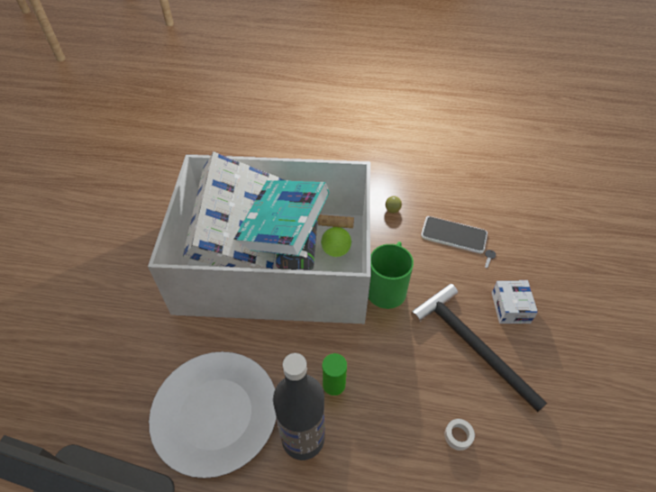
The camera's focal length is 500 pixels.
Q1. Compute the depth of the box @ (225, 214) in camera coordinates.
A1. 96.4 centimetres

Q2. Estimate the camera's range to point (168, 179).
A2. 128.0 centimetres

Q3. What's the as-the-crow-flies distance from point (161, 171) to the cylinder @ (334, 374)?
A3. 74.7 centimetres

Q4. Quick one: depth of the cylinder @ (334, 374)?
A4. 86.3 centimetres

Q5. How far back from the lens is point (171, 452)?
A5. 85.2 centimetres

